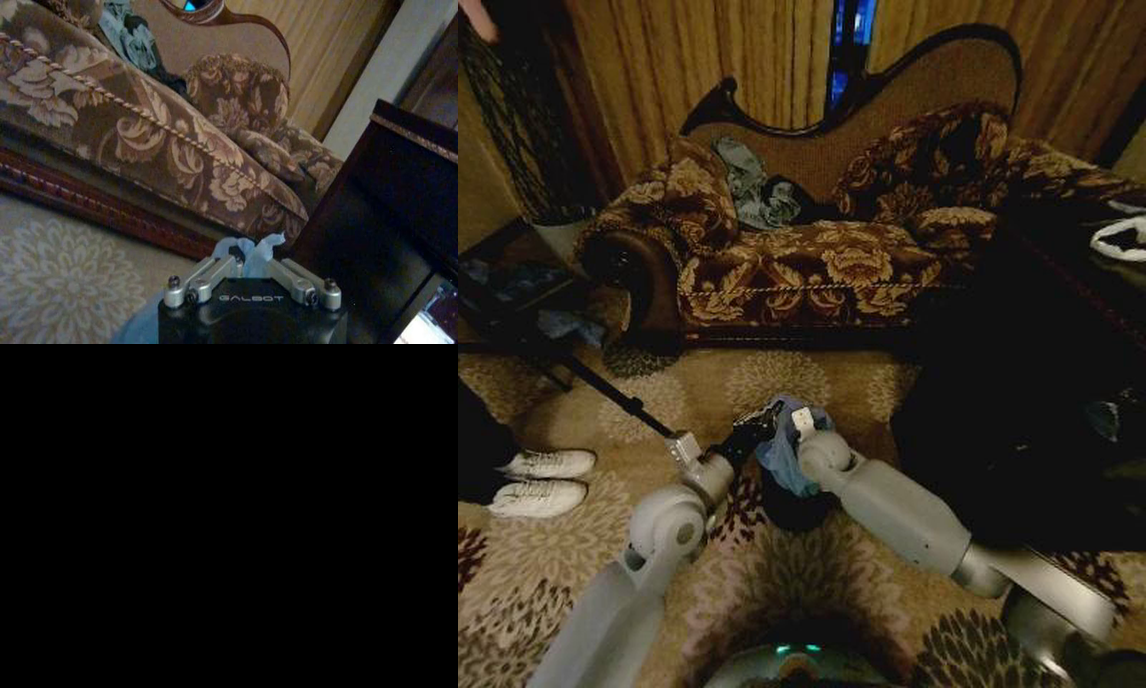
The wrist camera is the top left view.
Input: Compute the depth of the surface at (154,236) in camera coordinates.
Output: 91.0cm
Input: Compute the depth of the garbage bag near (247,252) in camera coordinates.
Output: 19.1cm
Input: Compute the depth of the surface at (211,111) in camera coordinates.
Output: 139.2cm
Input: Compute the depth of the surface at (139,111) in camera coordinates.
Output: 67.2cm
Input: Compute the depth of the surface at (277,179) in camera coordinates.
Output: 123.4cm
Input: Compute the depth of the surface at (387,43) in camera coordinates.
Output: 241.4cm
